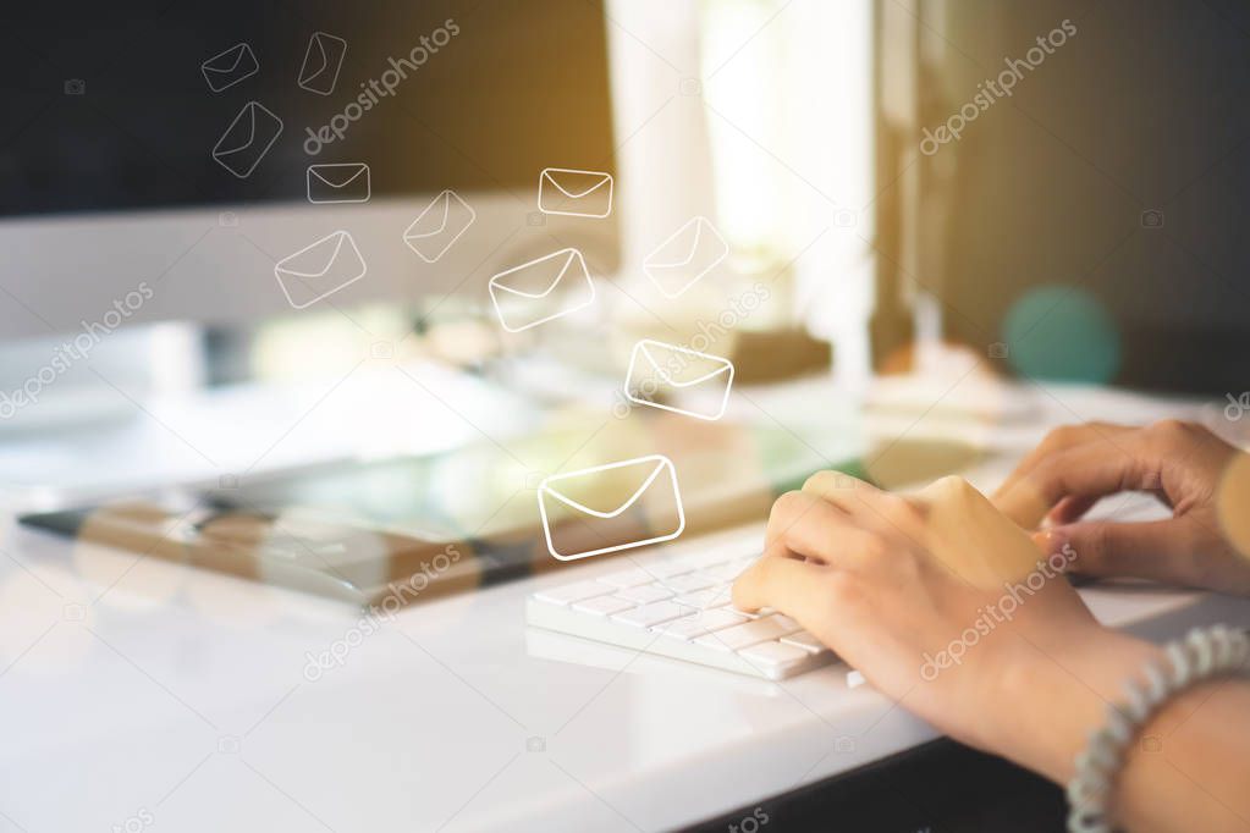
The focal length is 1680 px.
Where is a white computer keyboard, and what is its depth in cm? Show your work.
Position in the image: (681, 618)
Endpoints: (530, 596), (835, 656)
Size in pixels = sqrt((835 - 530)^2 + (656 - 596)^2) = 311 px
True size ≈ 11.5 cm
Depth = focal length * true size / size in pixels = 1680 * 11.5 / 311 = 62.1 cm
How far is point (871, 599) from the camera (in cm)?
58.6
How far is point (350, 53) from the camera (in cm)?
80.7
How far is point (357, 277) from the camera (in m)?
0.837
